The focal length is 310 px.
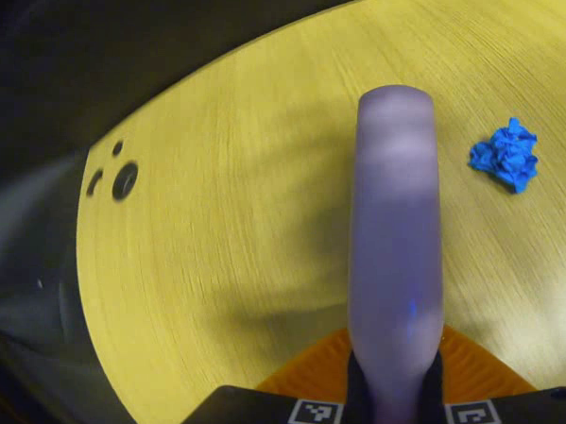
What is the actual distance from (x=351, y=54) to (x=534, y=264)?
0.912 feet

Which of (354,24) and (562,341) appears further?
(354,24)

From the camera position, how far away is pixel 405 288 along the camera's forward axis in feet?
0.322

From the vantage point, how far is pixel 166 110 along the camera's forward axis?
37.3cm

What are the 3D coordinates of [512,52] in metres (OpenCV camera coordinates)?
(0.205, -0.178, 0.188)

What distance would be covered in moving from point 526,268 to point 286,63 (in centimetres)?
32.1

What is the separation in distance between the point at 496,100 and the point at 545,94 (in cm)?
5.1

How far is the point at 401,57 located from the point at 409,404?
30.5 cm

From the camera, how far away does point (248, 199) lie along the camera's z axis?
26.4 cm

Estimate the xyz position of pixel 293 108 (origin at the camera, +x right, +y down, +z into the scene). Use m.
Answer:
(0.005, -0.110, 0.271)

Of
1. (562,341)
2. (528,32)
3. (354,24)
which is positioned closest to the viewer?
(562,341)

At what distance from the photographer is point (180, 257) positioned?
289 millimetres

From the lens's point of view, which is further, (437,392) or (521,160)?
(521,160)

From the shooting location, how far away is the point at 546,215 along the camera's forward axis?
0.152 metres

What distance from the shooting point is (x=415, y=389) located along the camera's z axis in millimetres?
91

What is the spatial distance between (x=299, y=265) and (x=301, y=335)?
0.061 metres

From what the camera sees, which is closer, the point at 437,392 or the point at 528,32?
the point at 437,392

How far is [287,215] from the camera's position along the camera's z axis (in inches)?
9.50

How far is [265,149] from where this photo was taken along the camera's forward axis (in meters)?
0.270

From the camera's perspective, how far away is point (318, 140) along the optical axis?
24.7 centimetres

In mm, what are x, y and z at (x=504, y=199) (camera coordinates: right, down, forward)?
(152, -8, 170)

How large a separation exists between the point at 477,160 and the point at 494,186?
2.6 centimetres

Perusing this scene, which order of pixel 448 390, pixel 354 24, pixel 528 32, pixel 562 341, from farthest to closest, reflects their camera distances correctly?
pixel 354 24, pixel 528 32, pixel 562 341, pixel 448 390
